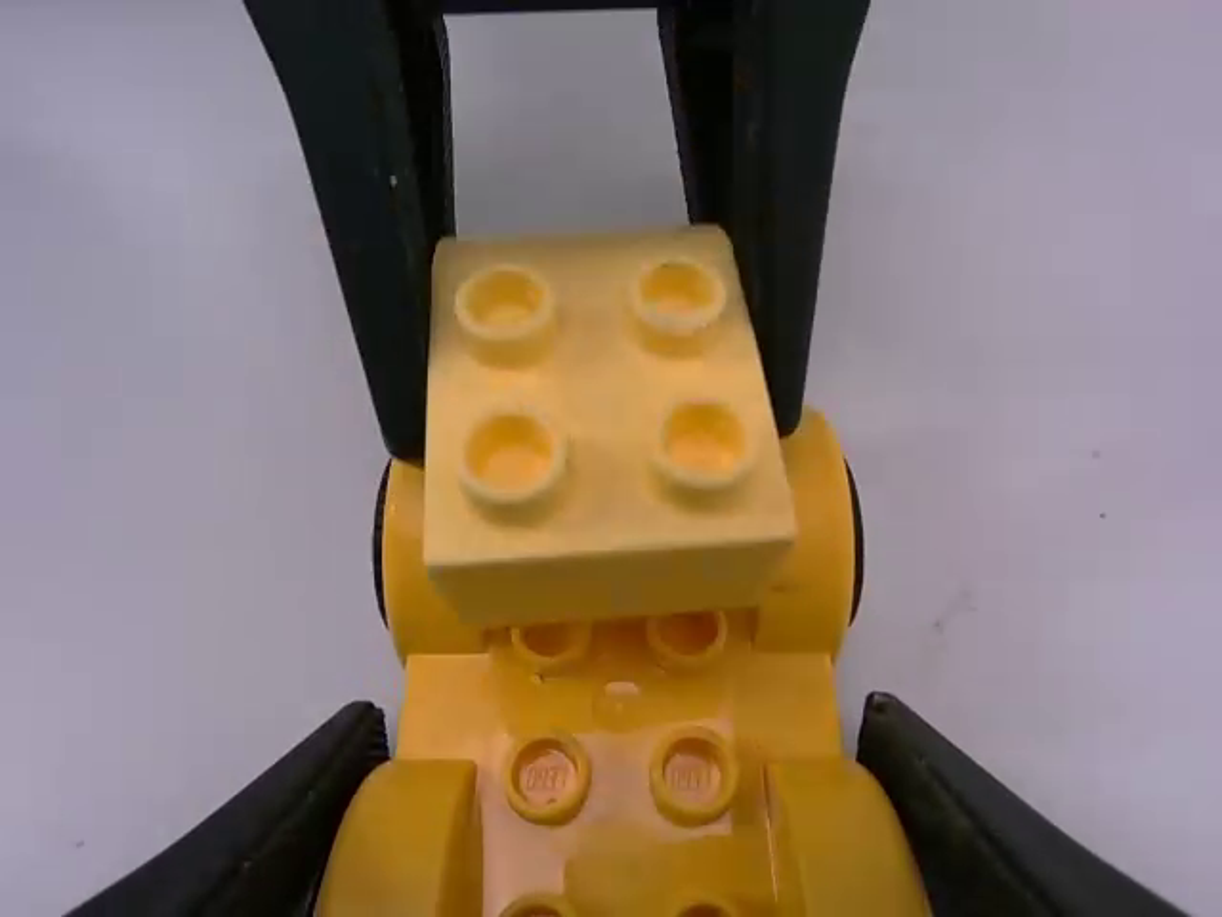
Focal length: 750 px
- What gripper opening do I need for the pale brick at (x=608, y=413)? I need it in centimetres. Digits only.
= 3.3
